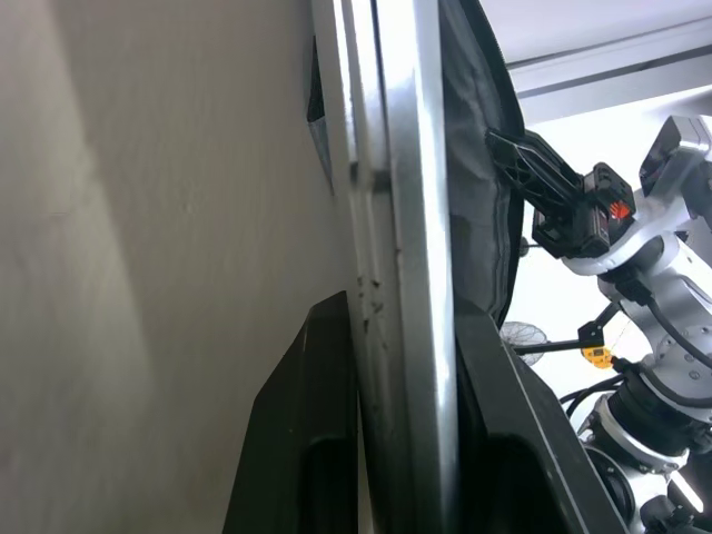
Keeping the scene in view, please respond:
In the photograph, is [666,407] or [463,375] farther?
[666,407]

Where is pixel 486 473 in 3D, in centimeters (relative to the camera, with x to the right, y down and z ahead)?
(1.9, 2.9, 6.1)

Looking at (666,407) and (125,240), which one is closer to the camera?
(125,240)

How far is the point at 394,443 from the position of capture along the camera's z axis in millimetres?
62

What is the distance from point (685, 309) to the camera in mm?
293

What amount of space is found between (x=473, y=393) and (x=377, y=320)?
18mm

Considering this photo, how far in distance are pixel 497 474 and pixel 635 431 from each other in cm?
34.9

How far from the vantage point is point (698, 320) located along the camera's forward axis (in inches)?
11.38

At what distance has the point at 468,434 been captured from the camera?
0.061 metres

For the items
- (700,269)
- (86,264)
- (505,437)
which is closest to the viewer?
(505,437)

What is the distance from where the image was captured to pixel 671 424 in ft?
1.050

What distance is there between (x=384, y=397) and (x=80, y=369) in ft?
0.190

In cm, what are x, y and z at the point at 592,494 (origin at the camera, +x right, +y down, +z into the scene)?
(3.0, 2.9, 5.5)

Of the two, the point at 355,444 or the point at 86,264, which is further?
the point at 86,264

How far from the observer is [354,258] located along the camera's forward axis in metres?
0.057

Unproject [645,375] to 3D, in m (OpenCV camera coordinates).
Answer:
(0.222, 0.083, 0.328)

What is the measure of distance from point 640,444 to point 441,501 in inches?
13.88

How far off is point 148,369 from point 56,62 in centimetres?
6.5

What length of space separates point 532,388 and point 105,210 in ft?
0.297

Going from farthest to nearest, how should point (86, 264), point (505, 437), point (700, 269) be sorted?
point (700, 269), point (86, 264), point (505, 437)

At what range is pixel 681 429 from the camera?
1.045 ft

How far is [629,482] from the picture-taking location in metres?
0.325

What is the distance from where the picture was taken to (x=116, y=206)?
0.096 m
